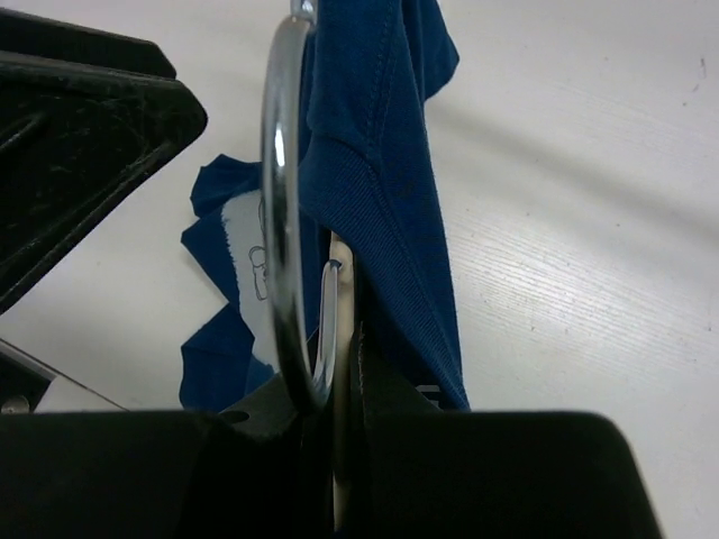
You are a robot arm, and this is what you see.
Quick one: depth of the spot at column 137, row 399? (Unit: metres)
~0.45 m
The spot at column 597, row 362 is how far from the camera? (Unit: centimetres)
~42 cm
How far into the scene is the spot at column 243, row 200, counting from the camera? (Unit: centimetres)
~47 cm
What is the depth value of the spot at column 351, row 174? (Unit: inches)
~5 in
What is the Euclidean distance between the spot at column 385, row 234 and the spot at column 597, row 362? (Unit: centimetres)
~37 cm
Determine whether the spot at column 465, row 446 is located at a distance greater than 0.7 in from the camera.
yes
